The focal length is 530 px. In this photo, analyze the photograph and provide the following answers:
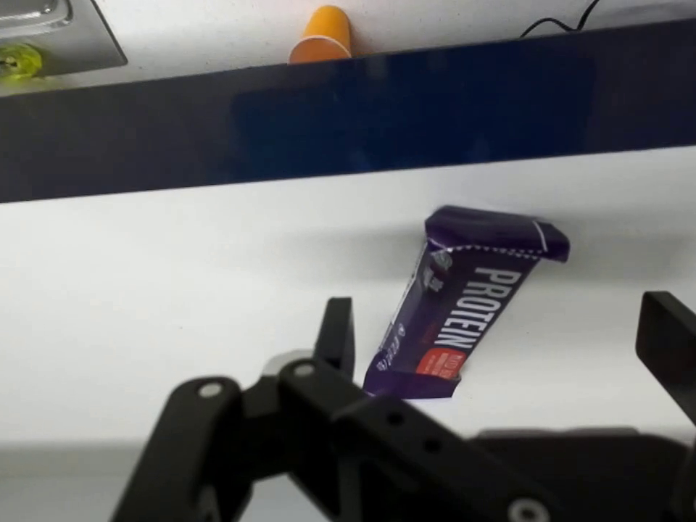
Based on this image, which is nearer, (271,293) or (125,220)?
(125,220)

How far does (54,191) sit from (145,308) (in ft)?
0.23

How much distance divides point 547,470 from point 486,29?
2.721 feet

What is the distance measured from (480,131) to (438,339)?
8.9cm

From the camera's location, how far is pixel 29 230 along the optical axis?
0.21 m

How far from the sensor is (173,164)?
19.6cm

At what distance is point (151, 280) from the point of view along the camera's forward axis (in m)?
0.23

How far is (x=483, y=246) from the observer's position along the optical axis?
0.555ft

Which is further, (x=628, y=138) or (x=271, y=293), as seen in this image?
(x=271, y=293)

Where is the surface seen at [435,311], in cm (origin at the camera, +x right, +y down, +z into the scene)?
(3.4, 1.9, 20.3)

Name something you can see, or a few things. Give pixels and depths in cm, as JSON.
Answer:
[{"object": "cupboard", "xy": [146, 290], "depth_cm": 23.8}, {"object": "candy bar", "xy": [465, 304], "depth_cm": 19.7}]

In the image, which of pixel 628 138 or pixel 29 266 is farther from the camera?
pixel 29 266

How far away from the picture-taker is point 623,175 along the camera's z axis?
0.533 feet

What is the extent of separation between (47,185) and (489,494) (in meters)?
0.19

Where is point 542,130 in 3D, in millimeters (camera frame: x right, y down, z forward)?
(64, -43, 169)

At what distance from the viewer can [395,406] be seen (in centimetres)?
9.3

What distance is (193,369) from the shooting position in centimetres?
29.6

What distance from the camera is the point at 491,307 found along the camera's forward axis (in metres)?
0.20
